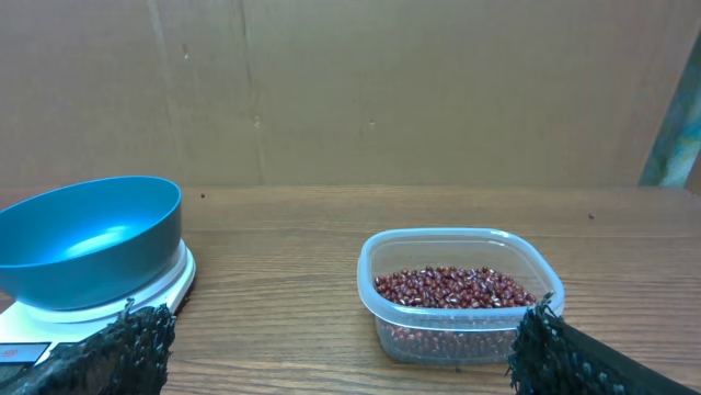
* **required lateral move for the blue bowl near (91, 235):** left
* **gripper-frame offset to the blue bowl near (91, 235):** left: 28.8 centimeters, then down: 13.3 centimeters, then forward: 26.6 centimeters
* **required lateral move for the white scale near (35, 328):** left
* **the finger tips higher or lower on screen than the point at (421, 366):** higher
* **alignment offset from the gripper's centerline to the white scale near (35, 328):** left: 27.4 centimeters, then down: 16.3 centimeters
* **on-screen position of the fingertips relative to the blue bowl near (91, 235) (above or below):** below
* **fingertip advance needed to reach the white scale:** 15.9 centimeters
